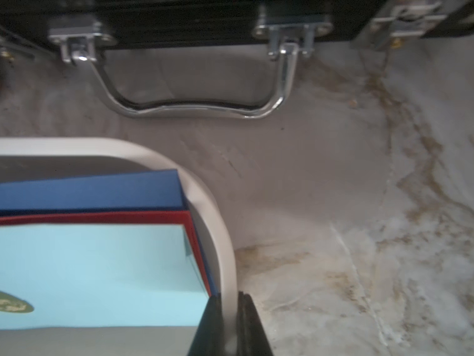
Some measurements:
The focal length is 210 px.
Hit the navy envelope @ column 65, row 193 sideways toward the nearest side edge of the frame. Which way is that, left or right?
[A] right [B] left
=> B
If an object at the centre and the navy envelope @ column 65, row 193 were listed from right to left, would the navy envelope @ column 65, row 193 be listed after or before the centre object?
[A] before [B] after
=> B
